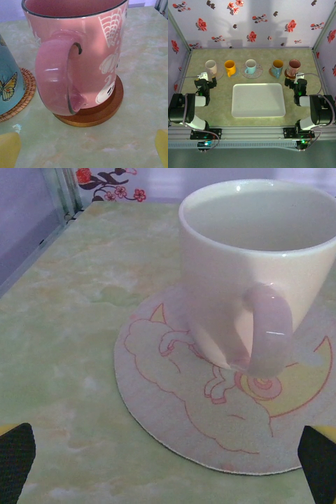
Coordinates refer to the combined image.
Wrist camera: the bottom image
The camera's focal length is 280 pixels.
Compute the x-y correction (tool frame, no approach) needed to point the gripper at the pale cup at pixel (x=254, y=258). (Unit: centimeters) The sideways and vertical offset from the gripper's axis to the pale cup at pixel (x=254, y=258) is 3.5 cm right and 4.6 cm up.
how far forward must the claw go to be level with the moon-print coaster at pixel (x=149, y=372)
(Unit: centimeters) Looking down the gripper's axis, the fingertips are behind the moon-print coaster at pixel (x=149, y=372) by 9.2 cm.
How much left-right adjustment before the fingers are lined up with the moon-print coaster at pixel (x=149, y=372) (centimeters)? Lining my fingers up with the moon-print coaster at pixel (x=149, y=372) takes a sideways move of 1.2 cm left.
How far forward until the jaws are level with the pale cup at pixel (x=254, y=258) (centimeters)? The forward offset of the pale cup at pixel (x=254, y=258) from the gripper's fingertips along the tool axis is 4.4 cm.
